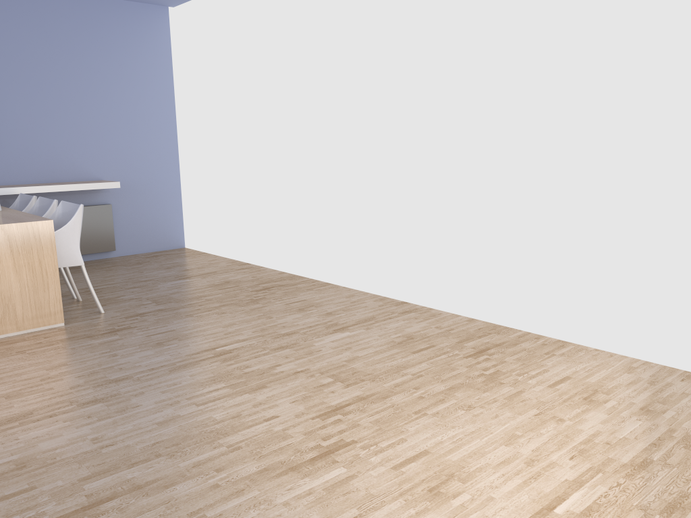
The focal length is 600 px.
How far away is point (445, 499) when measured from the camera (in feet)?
6.52

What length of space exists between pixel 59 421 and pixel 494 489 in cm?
185

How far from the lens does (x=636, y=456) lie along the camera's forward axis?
2234 millimetres

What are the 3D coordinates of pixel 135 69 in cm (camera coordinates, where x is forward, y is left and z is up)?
(645, 226, 205)

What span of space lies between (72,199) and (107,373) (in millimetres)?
3630

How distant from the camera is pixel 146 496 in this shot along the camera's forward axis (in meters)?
2.04

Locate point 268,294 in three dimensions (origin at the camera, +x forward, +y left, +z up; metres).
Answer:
(4.78, 0.62, -0.28)

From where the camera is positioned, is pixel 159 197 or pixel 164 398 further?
pixel 159 197

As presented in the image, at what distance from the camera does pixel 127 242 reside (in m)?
6.63

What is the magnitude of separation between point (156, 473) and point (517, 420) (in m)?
1.47

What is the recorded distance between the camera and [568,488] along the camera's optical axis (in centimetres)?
204

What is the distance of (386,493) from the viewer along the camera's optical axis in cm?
203

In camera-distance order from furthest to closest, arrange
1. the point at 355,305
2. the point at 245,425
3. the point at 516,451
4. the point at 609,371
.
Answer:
the point at 355,305, the point at 609,371, the point at 245,425, the point at 516,451

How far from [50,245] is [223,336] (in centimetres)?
131

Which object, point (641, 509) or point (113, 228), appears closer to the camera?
point (641, 509)

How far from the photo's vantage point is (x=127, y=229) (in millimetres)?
6616

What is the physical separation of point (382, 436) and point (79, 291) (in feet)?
11.6

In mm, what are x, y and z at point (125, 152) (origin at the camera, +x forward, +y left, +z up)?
(6492, 2383, 1160)

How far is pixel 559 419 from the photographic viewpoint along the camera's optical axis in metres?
2.54

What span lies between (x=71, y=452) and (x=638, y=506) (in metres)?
2.06

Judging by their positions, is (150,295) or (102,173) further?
(102,173)

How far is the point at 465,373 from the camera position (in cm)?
306

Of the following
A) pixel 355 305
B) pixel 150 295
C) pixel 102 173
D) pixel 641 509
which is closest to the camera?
pixel 641 509
